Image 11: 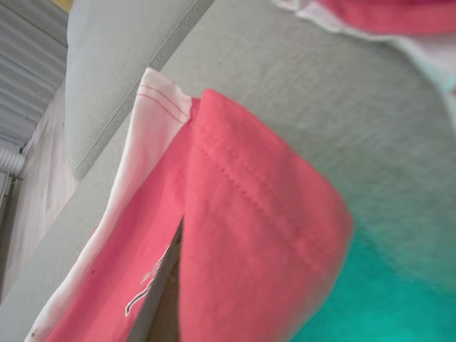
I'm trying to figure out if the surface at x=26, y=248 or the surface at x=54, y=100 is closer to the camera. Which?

The surface at x=26, y=248

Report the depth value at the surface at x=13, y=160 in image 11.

About 242.4 cm

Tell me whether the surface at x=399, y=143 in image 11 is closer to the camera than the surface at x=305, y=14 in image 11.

Yes

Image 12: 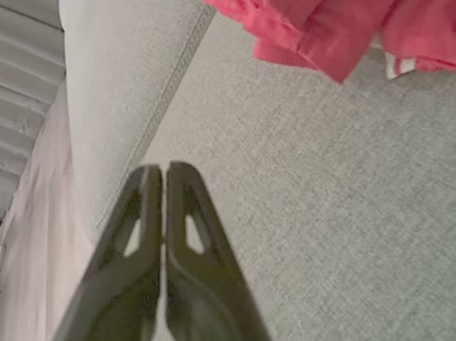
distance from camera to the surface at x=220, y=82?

About 34.0 cm

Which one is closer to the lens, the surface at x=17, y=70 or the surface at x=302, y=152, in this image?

The surface at x=302, y=152

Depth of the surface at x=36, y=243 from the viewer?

About 263.0 cm

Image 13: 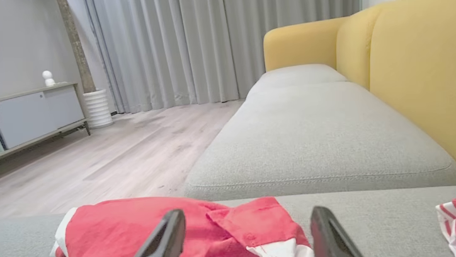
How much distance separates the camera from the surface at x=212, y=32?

About 364.6 cm

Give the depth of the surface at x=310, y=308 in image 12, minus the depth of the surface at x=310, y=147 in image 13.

-42.8 cm

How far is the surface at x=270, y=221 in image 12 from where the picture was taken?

About 24.1 cm

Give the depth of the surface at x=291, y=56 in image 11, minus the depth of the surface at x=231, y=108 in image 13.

-314.3 cm

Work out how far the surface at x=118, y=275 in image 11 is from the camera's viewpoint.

About 11.4 cm

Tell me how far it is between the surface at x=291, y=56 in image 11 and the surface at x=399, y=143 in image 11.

About 7.4 cm

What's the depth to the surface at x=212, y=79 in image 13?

About 376.9 cm

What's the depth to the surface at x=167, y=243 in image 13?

About 8.7 cm

